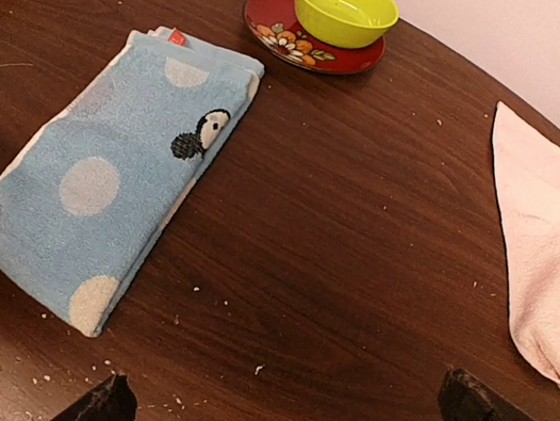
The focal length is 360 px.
From the viewpoint of this photo, point column 420, row 406 is 0.23 m away.
The 3D distance between point column 439, row 229 and point column 385, row 130 comes to 0.10 m.
The straight-line distance between point column 420, row 406 and point column 472, row 179 is 0.22 m.
Looking through the camera, point column 177, row 25 is about 0.33 m away.
The depth at point column 385, row 130 is 0.33 m.
The distance of point column 177, row 25 from point column 464, row 381 is about 0.38 m.
